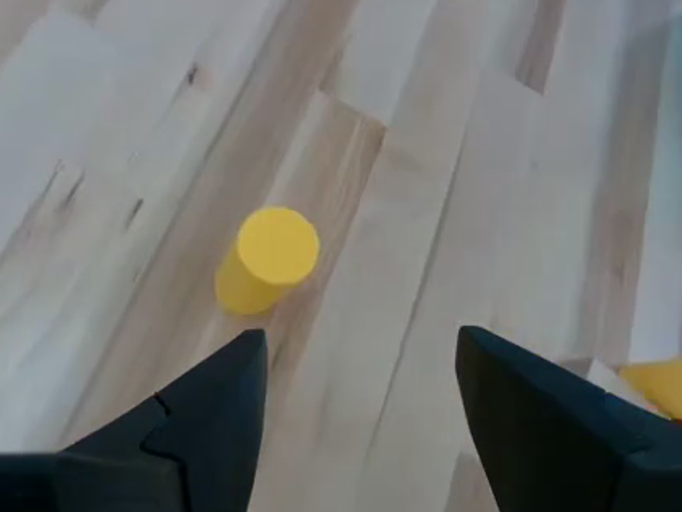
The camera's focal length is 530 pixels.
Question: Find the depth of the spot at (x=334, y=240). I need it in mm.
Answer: 259

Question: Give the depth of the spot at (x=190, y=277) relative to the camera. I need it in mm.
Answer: 228

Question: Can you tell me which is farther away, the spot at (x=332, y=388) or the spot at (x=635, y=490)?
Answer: spot at (x=332, y=388)

